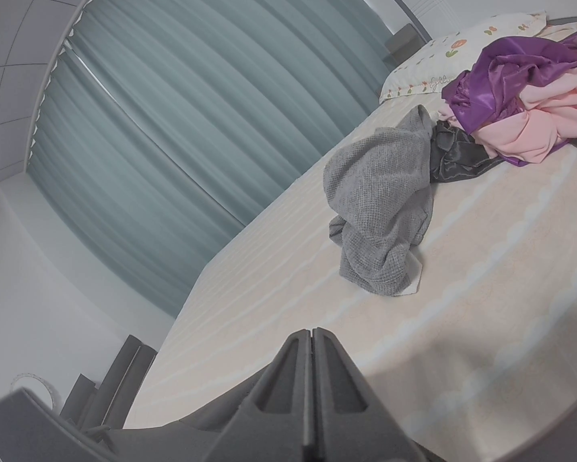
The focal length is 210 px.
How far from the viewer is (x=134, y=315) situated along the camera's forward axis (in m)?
1.898

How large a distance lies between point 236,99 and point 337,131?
0.711 m

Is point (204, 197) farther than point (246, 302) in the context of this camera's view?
Yes

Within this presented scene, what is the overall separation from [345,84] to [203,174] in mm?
1182

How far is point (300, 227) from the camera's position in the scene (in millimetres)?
563

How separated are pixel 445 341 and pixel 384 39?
5.711 feet

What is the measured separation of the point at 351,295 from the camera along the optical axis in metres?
0.251

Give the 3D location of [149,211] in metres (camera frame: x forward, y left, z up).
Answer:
(1.632, 1.206, 0.159)

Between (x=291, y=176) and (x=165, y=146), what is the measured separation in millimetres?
985

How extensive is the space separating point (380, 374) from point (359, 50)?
1.654 meters

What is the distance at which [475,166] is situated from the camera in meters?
0.208

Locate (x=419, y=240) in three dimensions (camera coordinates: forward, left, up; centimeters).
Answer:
(21.7, -15.3, -1.2)

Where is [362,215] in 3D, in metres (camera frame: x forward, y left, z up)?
(0.211, -0.078, 0.016)

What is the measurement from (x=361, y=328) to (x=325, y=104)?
54.61 inches

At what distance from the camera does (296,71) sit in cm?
113.4

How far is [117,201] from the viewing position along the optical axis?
1.581 meters

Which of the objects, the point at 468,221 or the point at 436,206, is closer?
the point at 468,221

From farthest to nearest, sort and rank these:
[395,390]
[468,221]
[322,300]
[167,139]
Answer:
1. [167,139]
2. [322,300]
3. [468,221]
4. [395,390]

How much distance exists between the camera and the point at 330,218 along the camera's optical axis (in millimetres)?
459

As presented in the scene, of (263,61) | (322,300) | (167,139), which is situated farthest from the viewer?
(167,139)

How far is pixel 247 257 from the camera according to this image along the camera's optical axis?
75.9 cm

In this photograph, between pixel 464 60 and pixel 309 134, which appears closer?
pixel 464 60

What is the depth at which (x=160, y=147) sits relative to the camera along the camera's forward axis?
4.532ft
